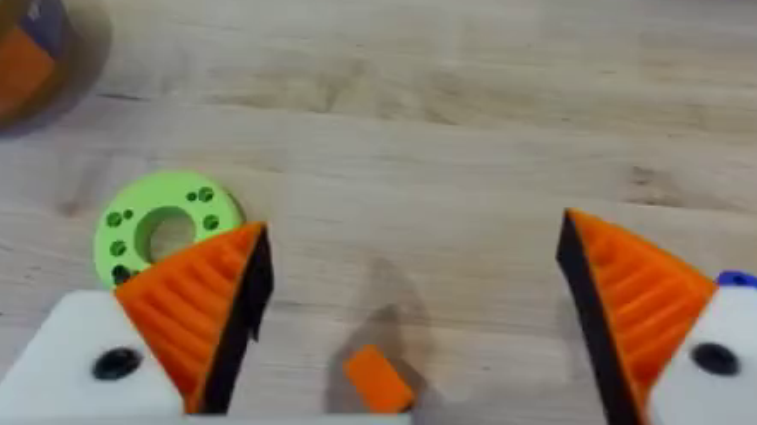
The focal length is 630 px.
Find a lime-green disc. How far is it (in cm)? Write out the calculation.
Position in the image: (166, 194)
Endpoints: (94, 249), (222, 186)
Apparent size = √((222 - 94)² + (249 - 186)²) = 143 px
Real size ≈ 8.5 cm
Depth = focal length × real size / apparent size = 630 × 8.5 / 143 = 37.4 cm
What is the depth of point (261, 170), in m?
0.420
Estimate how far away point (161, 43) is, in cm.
45.2
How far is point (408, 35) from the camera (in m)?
0.453
